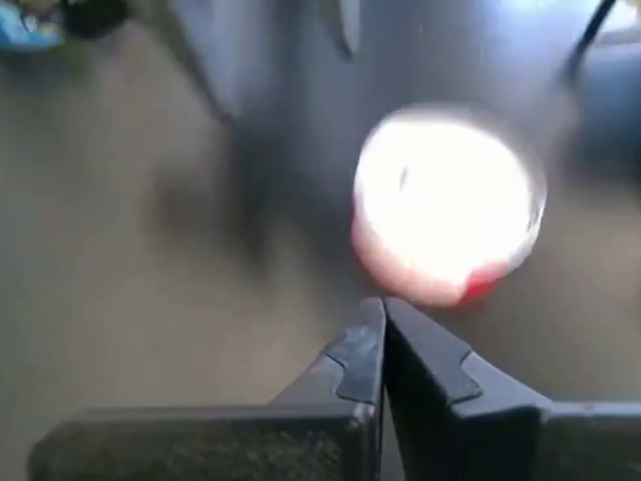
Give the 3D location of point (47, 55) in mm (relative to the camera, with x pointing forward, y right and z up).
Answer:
(278, -168, 114)

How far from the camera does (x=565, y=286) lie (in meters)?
0.20

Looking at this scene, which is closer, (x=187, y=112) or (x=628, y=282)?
(x=628, y=282)

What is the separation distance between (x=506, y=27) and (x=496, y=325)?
0.22 m

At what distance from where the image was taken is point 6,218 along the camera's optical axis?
221 millimetres

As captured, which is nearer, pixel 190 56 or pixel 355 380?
pixel 355 380

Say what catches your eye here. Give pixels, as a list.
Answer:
- tin (444, 221)

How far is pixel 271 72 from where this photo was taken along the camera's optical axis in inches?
10.72

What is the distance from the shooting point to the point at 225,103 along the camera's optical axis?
0.14 m

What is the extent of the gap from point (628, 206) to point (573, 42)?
5.42 inches

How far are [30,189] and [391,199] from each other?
0.18 m

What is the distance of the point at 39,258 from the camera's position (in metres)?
0.21

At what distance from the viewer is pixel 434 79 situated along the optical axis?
0.891 feet

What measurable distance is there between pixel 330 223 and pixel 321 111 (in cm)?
7.7

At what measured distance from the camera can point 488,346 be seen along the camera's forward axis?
0.19 metres

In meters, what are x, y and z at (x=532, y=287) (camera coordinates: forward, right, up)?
(0.203, 0.102, -0.023)

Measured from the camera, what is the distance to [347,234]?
0.22m

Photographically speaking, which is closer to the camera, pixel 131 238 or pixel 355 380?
pixel 355 380
